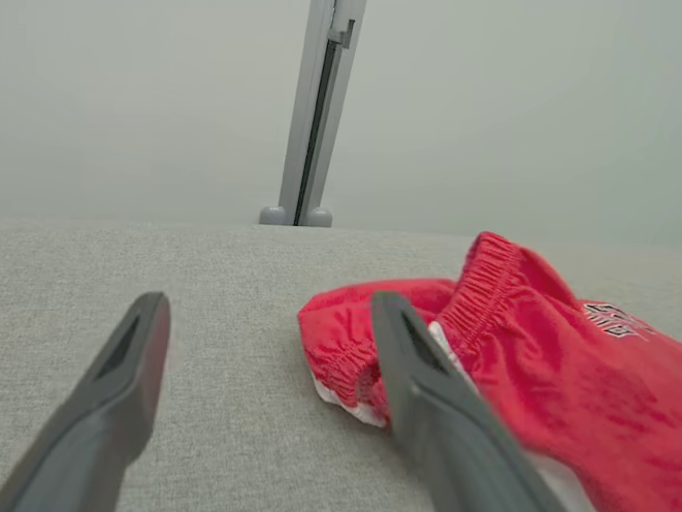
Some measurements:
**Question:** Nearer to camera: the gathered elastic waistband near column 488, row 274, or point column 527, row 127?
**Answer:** gathered elastic waistband near column 488, row 274

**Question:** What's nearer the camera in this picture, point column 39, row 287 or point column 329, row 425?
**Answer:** point column 329, row 425

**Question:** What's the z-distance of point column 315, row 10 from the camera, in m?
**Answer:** 0.642

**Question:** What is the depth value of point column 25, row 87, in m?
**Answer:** 0.580

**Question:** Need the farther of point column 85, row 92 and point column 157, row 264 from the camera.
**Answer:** point column 85, row 92

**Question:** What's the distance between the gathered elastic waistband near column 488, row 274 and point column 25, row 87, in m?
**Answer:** 0.604

